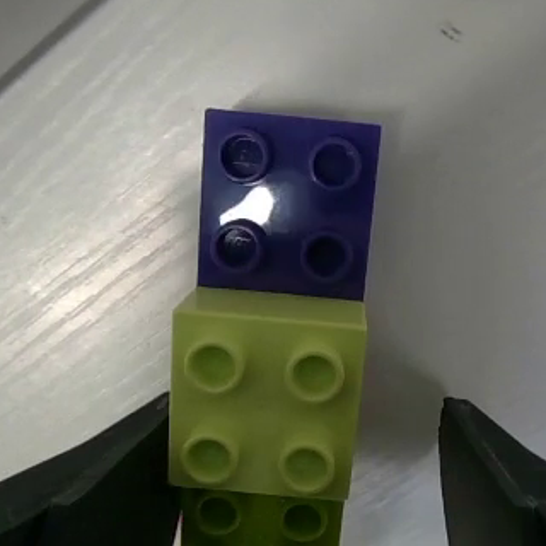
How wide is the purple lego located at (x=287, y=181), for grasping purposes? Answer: About 30 millimeters.
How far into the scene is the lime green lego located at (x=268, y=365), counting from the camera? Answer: 108 millimeters from the camera.
